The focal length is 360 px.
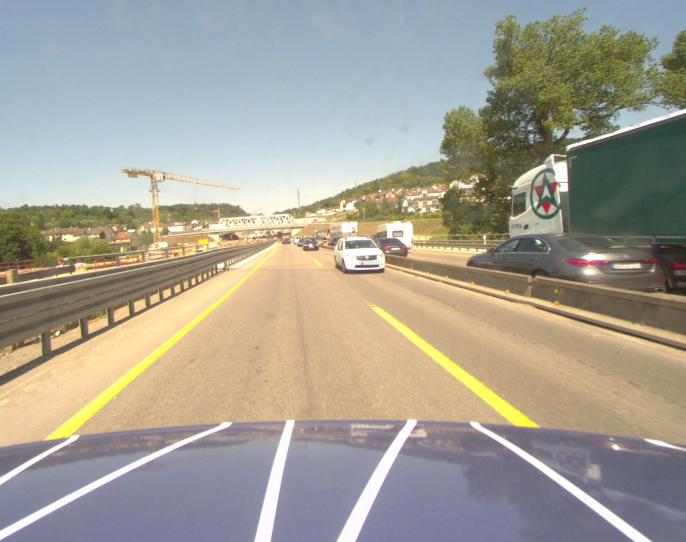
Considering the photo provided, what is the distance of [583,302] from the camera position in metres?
6.45

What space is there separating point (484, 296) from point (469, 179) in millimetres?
38447

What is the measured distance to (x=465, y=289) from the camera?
33.5 feet

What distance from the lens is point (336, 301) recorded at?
377 inches

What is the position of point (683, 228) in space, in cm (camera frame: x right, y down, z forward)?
(703, -96, 869)

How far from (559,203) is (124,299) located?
41.2 feet

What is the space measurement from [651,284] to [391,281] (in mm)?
7249

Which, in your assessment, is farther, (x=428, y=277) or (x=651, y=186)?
(x=428, y=277)

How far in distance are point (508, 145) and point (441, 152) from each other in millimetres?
7199

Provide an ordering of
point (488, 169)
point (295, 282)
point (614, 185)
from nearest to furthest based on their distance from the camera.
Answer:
point (614, 185) → point (295, 282) → point (488, 169)

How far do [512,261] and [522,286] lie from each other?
1776 millimetres

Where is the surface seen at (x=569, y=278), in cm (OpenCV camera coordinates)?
(417, 10, 754)

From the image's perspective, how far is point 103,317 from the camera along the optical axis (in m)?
6.35

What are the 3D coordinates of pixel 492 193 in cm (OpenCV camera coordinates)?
(1835, -996, 4817)

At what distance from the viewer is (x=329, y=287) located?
39.2 ft

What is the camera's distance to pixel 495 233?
47.1m

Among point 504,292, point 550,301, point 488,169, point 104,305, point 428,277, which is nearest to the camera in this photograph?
point 104,305

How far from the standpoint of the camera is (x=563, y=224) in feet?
39.5

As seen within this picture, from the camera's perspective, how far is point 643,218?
31.2ft

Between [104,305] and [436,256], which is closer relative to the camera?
[104,305]

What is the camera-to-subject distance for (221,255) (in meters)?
17.8

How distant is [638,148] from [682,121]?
102 centimetres

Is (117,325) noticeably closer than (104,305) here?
No
